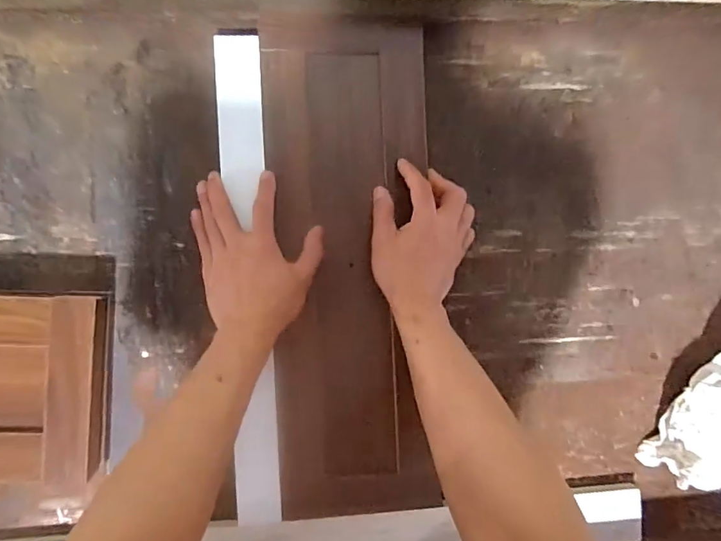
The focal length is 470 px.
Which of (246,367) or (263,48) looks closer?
(246,367)

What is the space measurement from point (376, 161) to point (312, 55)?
0.128 meters

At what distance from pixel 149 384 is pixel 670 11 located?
710 mm

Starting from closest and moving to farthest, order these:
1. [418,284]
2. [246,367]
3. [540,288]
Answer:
[246,367]
[418,284]
[540,288]

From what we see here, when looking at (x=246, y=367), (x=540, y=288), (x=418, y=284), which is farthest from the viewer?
(x=540, y=288)

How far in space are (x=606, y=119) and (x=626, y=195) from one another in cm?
9.1

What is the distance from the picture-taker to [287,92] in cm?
48.7

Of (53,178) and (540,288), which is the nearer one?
(53,178)

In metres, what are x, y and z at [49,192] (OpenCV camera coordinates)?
(-0.322, -0.081, 0.470)

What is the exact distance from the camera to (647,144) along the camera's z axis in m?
0.557

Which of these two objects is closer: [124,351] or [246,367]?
[246,367]

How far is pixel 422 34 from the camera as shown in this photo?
0.488m

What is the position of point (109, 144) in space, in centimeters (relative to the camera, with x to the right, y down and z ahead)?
(-26.2, -13.1, 47.6)

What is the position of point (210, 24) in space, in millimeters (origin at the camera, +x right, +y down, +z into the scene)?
(-155, -253, 474)

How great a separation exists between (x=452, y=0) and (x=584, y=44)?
16.6 centimetres

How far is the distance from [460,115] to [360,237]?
0.593 feet

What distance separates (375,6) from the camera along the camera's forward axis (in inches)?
18.40

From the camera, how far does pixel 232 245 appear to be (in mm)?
454

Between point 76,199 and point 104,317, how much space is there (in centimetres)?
12.9

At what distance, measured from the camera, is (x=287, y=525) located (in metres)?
0.490

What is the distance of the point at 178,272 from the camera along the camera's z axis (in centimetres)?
48.9

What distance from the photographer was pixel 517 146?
531 millimetres

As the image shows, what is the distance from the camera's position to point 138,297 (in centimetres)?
48.0
